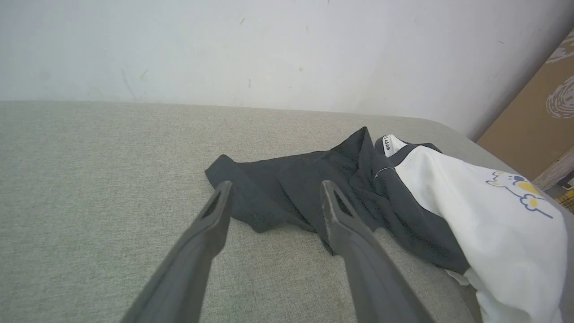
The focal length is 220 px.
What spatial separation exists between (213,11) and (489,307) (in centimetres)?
59.2

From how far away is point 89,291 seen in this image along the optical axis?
145 millimetres

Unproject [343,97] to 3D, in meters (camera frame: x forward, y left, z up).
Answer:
(0.645, -0.167, 0.216)

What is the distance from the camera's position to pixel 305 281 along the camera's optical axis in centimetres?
18.4

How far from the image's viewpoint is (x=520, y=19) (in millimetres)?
623

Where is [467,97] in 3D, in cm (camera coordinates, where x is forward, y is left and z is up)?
(79.0, -66.5, 27.2)

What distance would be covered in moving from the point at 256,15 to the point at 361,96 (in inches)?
14.43

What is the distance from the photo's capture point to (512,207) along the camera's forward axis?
18.0cm

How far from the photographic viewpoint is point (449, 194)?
0.21 m

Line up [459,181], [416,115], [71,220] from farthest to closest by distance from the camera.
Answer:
[416,115]
[459,181]
[71,220]

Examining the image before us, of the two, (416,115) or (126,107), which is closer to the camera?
(126,107)

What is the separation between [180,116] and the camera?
1.123ft

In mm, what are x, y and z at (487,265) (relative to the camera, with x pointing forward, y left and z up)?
(171, -163, -77)

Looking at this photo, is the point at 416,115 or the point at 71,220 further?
the point at 416,115

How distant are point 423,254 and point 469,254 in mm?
40

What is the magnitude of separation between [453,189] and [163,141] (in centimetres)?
33.3

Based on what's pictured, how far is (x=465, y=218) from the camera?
0.633 ft

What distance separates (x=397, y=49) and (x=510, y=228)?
1.877 ft

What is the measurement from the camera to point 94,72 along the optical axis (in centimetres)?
43.5

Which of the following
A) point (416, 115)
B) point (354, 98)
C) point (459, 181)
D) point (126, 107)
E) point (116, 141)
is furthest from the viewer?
point (416, 115)

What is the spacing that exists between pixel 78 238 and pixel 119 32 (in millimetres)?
428

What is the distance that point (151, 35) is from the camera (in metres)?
0.42

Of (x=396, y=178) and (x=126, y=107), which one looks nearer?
(x=396, y=178)
